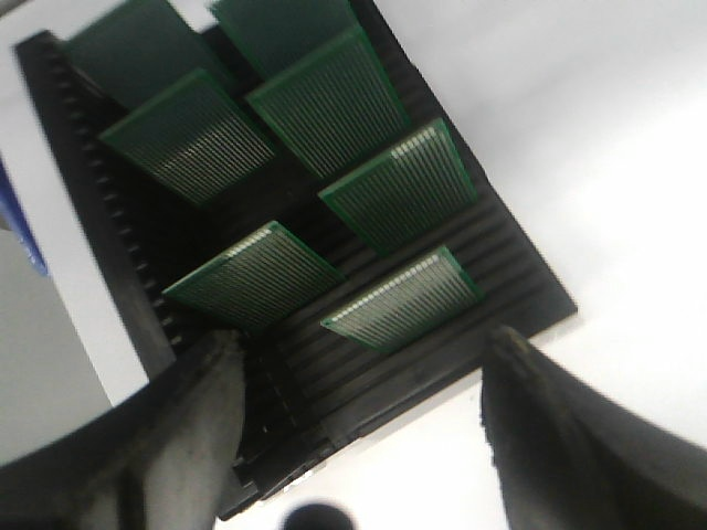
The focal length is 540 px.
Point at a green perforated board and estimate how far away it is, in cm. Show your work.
Location: (415, 184)
Opposite edges: (349, 226), (460, 157)
Span in pixels = sqrt((460 - 349)^2 + (226 - 157)^2) = 131 px
Physical span: about 6.1 cm
Depth = focal length * physical span / span in pixels = 540 * 6.1 / 131 = 25.1 cm
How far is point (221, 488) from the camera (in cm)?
11.1
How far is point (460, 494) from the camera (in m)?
0.292
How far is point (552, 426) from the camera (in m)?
0.083
